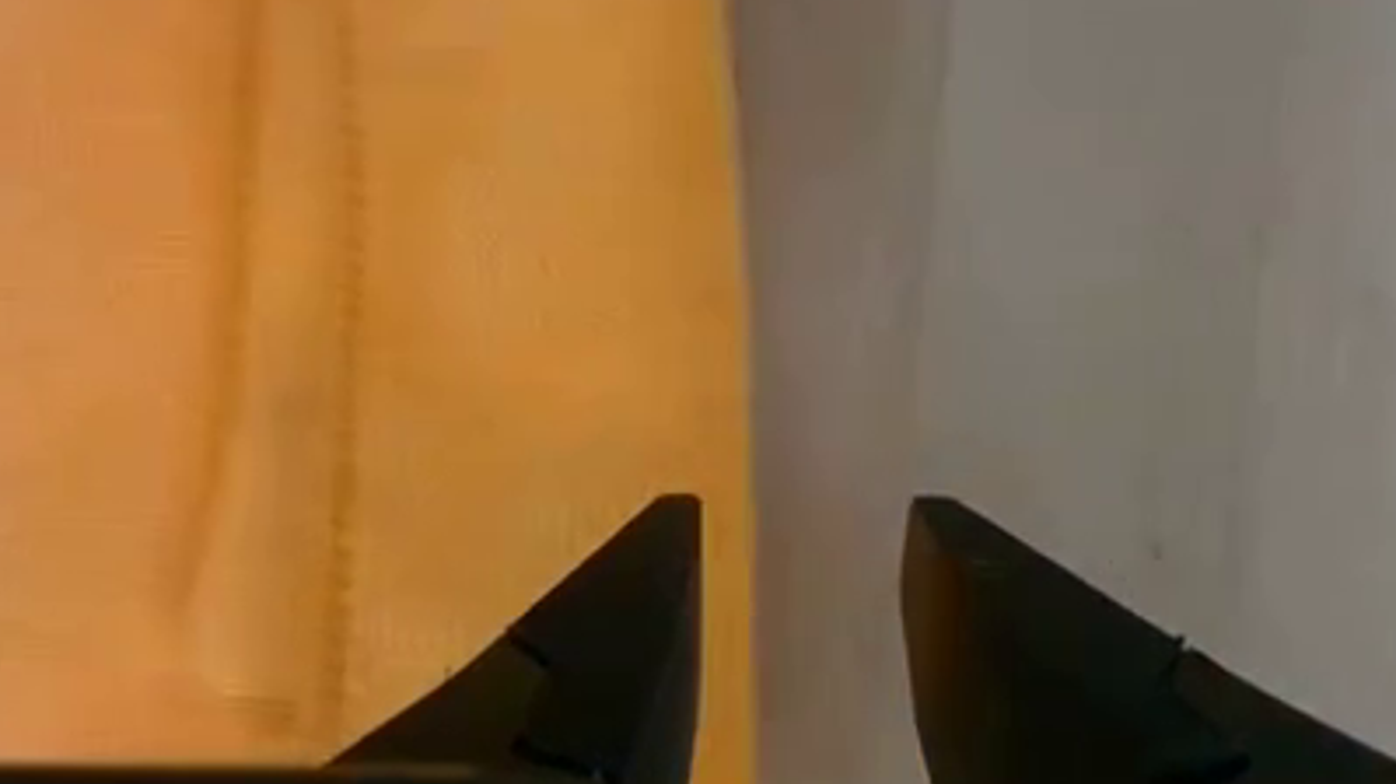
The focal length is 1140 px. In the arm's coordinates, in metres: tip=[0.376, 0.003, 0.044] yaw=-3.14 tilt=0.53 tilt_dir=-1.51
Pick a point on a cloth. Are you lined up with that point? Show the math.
Cloth: pixel (502, 386)
Spot straight below the gripper: (788, 561)
Gap right in the image ≈ -0.040 m
Gap up in the image ≈ 0.024 m
Image right, in the arm's axes = (cos(yaw), sin(yaw)) = (cos(-3.14), sin(-3.14)) = (-1.000, -0.002)
Image up, in the arm's axes = (-sin(yaw), cos(yaw)) = (0.002, -1.000)
Move = gap right × image right + gap up × image up = -0.040 × (-1.000, -0.002) + 0.024 × (0.002, -1.000) = (0.040, -0.024) m
Goal = tip + move = (0.376, 0.003) + (0.040, -0.024) = (0.416, -0.021) m
Distance to move = √(0.040² + (-0.024)²) = 0.047 m
Lined up (within 0.02 m)? 0.047 ≥ 0.02, so no
